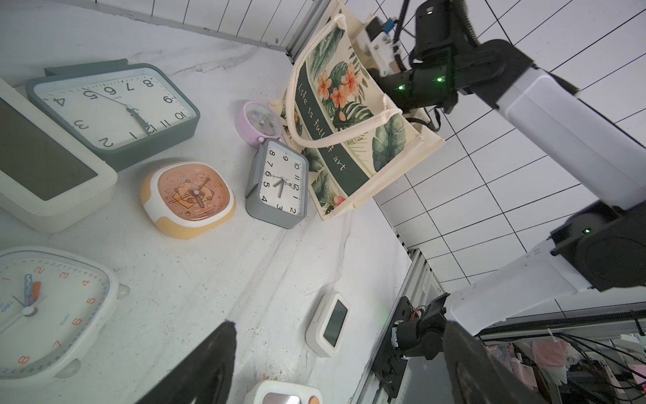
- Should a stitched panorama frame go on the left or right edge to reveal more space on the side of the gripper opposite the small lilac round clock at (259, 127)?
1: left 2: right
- 2
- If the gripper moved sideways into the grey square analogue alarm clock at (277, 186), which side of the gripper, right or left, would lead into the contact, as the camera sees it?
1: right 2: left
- 2
